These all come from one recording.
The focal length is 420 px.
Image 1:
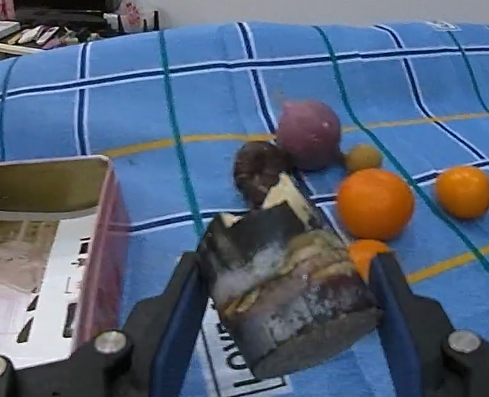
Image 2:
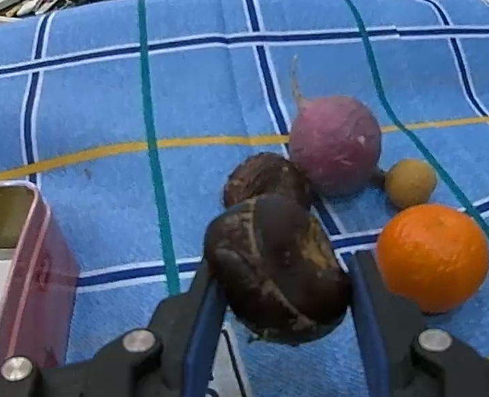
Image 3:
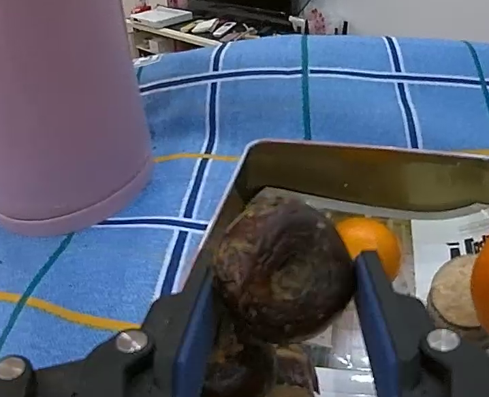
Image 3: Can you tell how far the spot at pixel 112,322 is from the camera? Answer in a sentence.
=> The range from the camera to the spot at pixel 112,322 is 19.4 cm.
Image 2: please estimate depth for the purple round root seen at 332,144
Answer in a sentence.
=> Relative to the camera, the purple round root seen at 332,144 sits at a depth of 18.6 cm.
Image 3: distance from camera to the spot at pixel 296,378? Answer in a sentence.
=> The estimated depth of the spot at pixel 296,378 from the camera is 13.4 cm.
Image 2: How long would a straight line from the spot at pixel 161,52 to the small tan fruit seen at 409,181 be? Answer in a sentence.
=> Taking depth into account, the spot at pixel 161,52 and the small tan fruit seen at 409,181 are 17.6 cm apart.
